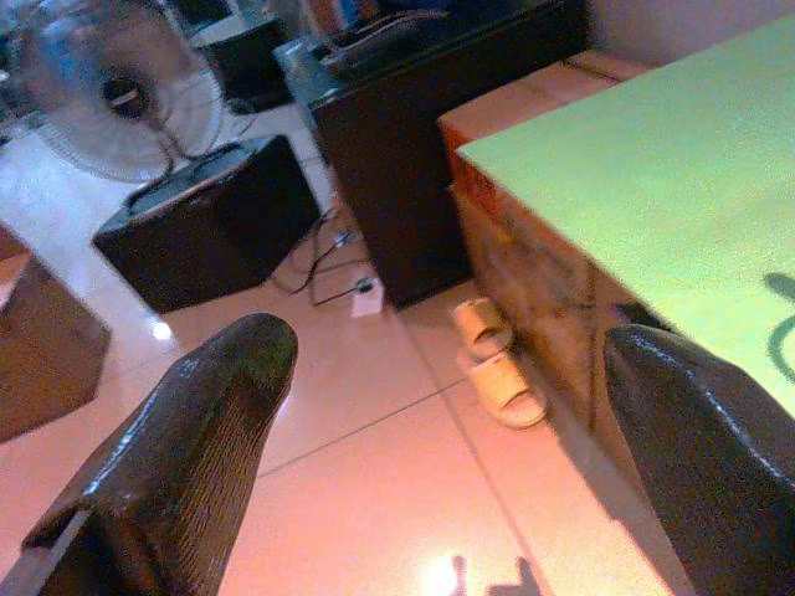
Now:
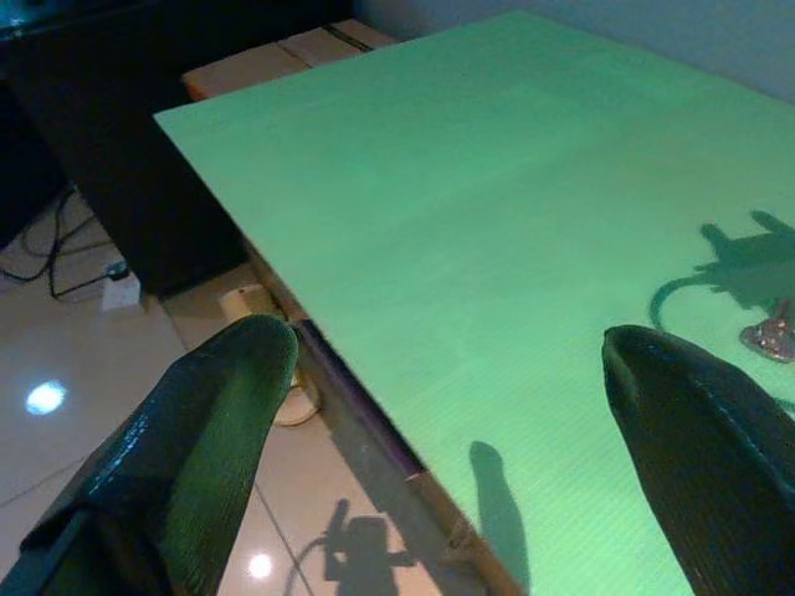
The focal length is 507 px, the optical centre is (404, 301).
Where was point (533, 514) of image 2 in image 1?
out of view
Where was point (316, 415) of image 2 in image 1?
[543, 420]
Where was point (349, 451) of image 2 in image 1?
[579, 458]
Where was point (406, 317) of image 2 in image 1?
[727, 297]
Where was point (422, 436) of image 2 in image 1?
hidden
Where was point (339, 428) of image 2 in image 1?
[568, 436]
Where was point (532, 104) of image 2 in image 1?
out of view
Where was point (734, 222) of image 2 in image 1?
out of view
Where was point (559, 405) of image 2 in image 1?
out of view
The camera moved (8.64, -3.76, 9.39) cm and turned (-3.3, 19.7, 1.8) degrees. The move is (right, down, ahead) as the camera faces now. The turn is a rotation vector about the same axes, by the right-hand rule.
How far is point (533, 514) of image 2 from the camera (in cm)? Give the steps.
In image 1: out of view, so can't triangulate
Estimated depth ≈ 21.4 cm
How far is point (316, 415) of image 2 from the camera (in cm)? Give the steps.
In image 1: (543, 420)
Lens distortion: small
Corrected for the turn = (543, 420) rotated by (3.3, -19.7, -1.8) degrees = (368, 384)
Parallax in x = 368 − 316 = 52 px
Pixels from centre = 368 − 404 = -36 px
Depth = (focal length × move right − pixels from centre × move ahead) ÷ parallax = (507 × 8.64 − (-36) × 9.39) ÷ 52 = (4380.48 − (-338.04)) ÷ 52 = 4718.52 ÷ 52 = 90.7 cm
